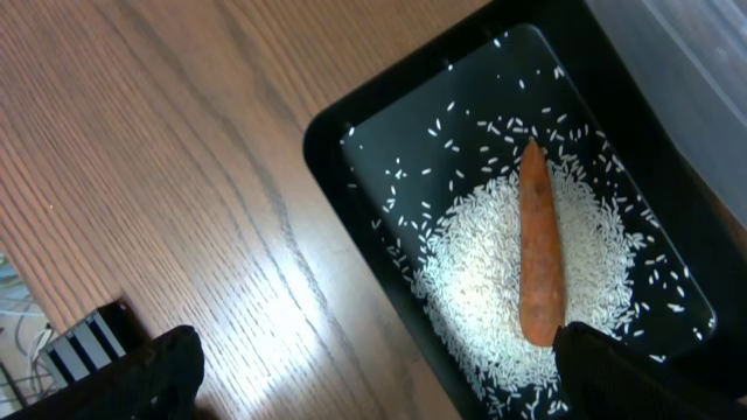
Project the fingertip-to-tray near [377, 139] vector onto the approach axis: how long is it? around 18.7 cm
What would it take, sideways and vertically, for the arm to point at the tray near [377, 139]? right 0.1 cm; up 0.1 cm
